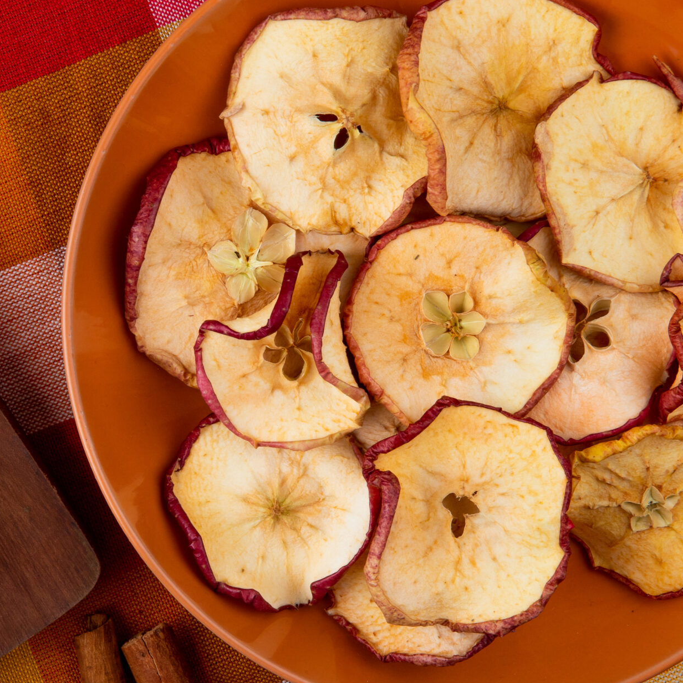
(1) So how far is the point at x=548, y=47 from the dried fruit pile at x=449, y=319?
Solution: ~7.5 cm
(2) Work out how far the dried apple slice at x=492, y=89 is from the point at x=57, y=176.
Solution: About 13.5 cm apart.
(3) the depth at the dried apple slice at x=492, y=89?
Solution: Roughly 27.9 cm.
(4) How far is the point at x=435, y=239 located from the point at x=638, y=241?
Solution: Estimated: 5.7 cm.
